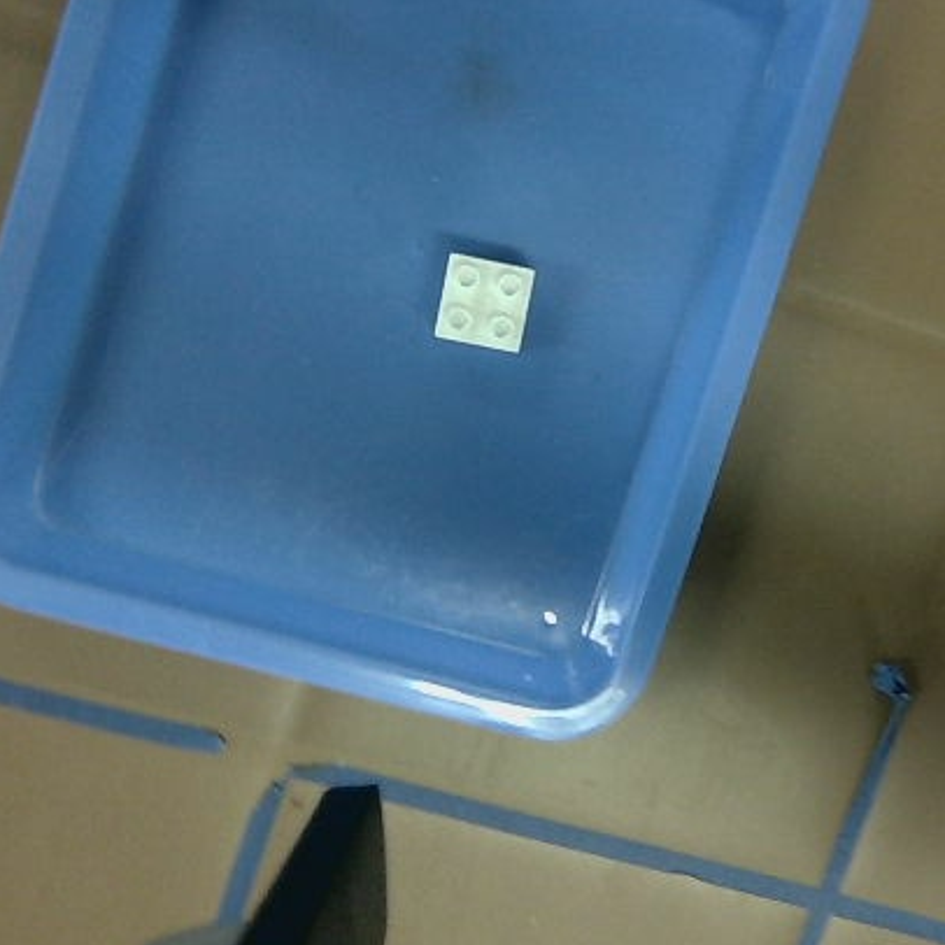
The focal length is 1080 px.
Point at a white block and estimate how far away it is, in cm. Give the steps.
Pixel: (485, 294)
Opposite edges: (441, 294), (527, 311)
Size in pixels = √((527 − 441)² + (311 − 294)²) = 88 px
Real size ≈ 3.3 cm
Depth = focal length × real size / size in pixels = 1080 × 3.3 / 88 = 40.5 cm
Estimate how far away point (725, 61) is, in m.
0.427
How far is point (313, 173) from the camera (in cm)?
41.0
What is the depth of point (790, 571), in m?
0.455
